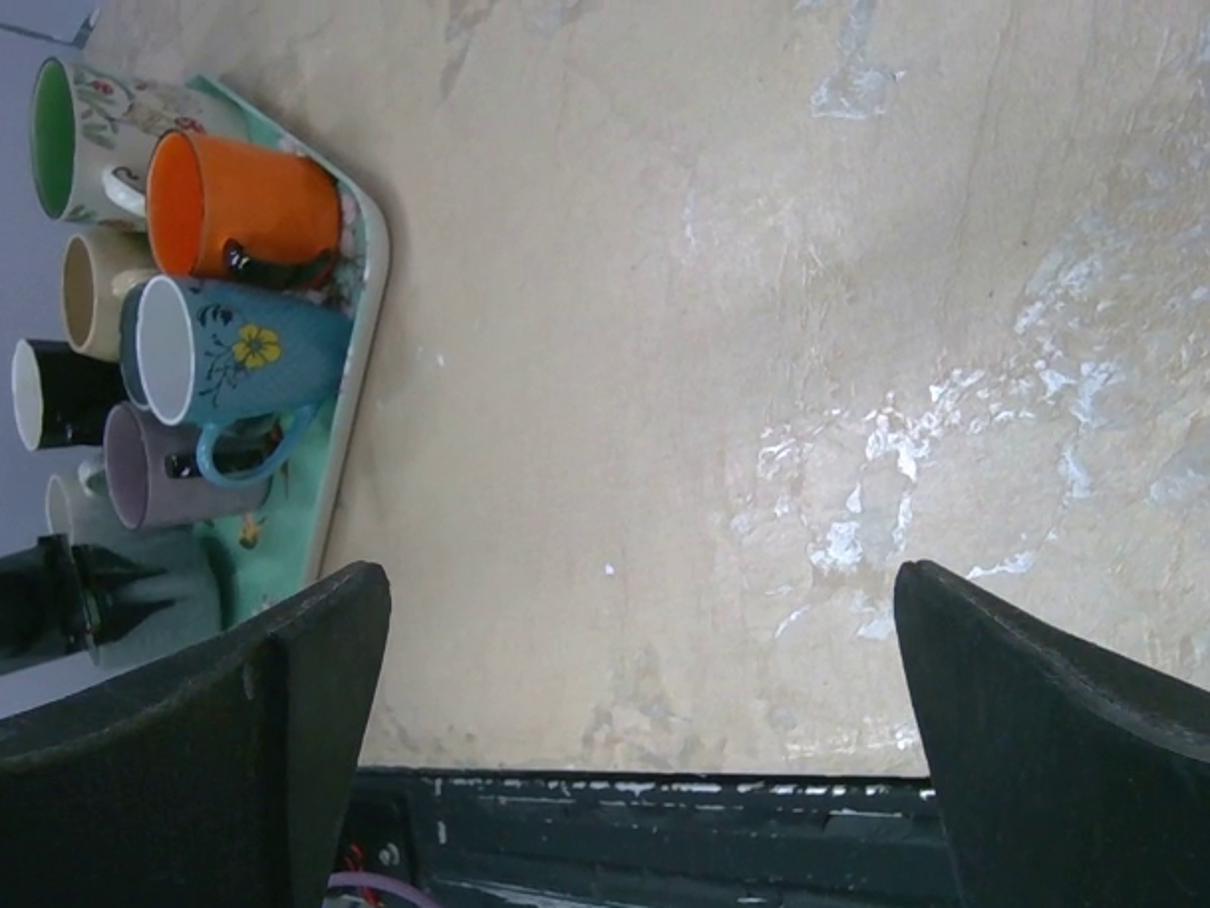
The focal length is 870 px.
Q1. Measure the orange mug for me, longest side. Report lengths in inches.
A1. about 6 in

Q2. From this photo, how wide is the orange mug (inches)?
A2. about 3 in

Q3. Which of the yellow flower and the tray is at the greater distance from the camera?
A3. the tray

